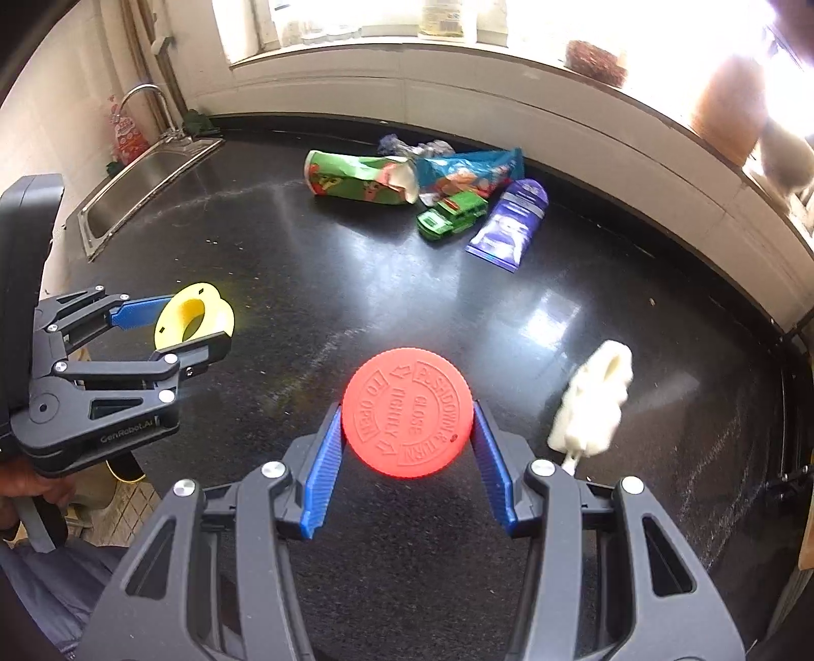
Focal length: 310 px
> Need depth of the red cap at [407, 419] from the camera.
About 11.3 centimeters
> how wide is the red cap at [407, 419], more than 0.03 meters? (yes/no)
Yes
